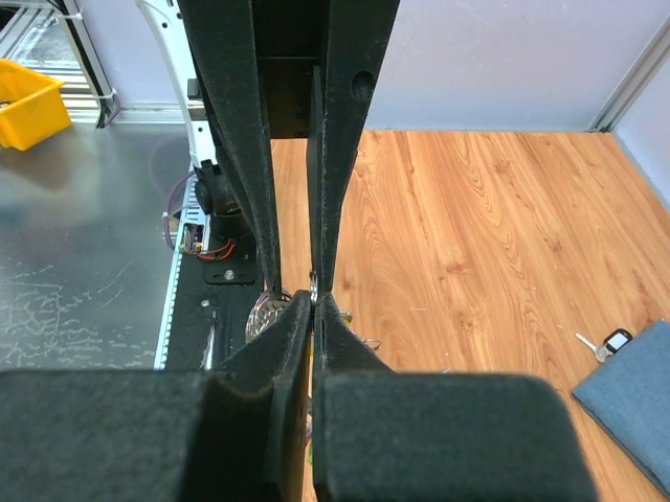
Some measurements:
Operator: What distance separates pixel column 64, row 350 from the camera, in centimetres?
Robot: The camera sees pixel column 64, row 350 at a depth of 49.4 cm.
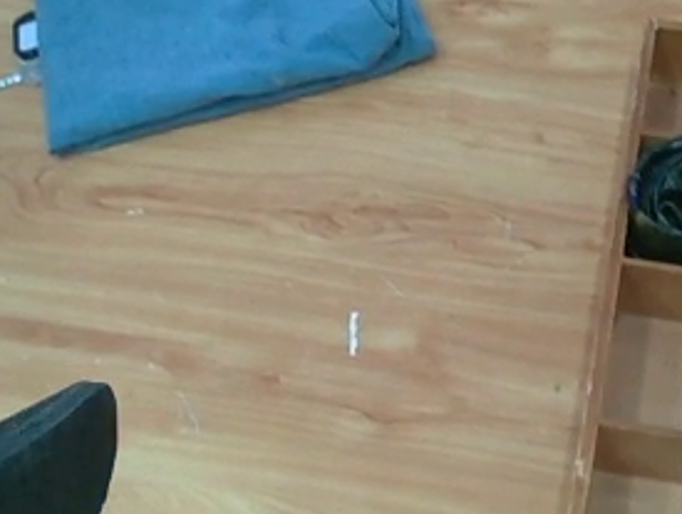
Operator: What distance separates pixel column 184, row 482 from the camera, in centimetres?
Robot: The camera sees pixel column 184, row 482 at a depth of 46.5 cm.
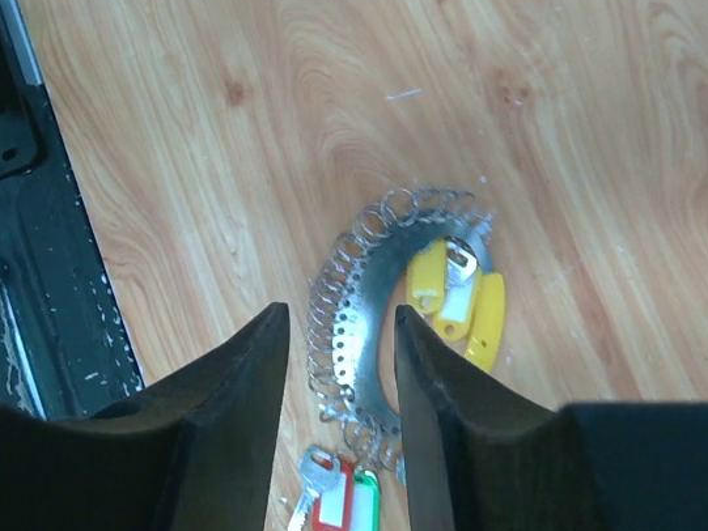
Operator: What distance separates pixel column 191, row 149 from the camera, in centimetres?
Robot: The camera sees pixel column 191, row 149 at a depth of 31.9 cm.
